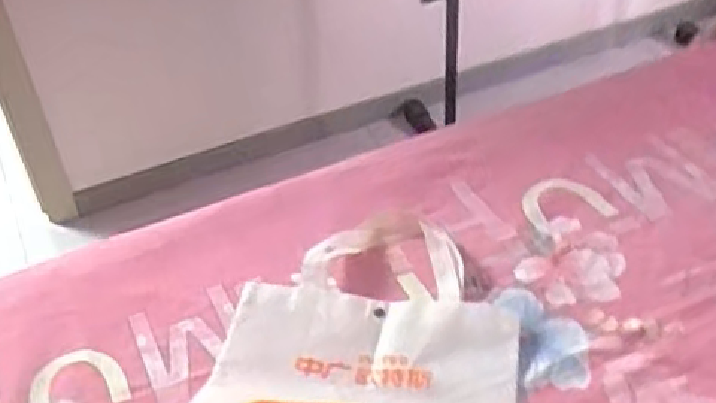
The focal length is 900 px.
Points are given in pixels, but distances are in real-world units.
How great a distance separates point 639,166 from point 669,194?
0.053m

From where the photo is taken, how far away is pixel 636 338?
38.99 inches

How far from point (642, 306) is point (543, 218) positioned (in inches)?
6.22

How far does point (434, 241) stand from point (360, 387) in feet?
0.718

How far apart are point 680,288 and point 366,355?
396 mm

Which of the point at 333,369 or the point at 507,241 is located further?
the point at 507,241

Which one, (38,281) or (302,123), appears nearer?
(38,281)

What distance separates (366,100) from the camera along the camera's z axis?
2.065 meters

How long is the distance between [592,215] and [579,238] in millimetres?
36

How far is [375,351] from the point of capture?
96.4cm

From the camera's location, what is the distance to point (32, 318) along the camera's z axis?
1064 mm

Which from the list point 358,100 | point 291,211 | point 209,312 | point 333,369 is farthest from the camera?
point 358,100

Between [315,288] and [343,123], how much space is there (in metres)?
1.128

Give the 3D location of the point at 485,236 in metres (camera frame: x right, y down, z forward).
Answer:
(0.157, 0.045, 1.118)

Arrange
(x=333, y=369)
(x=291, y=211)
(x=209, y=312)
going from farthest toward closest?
1. (x=291, y=211)
2. (x=209, y=312)
3. (x=333, y=369)

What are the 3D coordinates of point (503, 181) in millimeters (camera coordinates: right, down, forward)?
(183, -24, 1151)

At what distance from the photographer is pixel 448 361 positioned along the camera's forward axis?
3.157 feet

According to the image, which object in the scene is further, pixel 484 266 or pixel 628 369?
pixel 484 266

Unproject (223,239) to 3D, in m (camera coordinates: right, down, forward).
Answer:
(-0.173, 0.050, 1.149)

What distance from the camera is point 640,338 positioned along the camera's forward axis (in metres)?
0.991

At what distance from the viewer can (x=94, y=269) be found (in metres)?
1.099

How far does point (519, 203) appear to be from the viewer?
1.129m

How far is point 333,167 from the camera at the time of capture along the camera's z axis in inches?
46.98
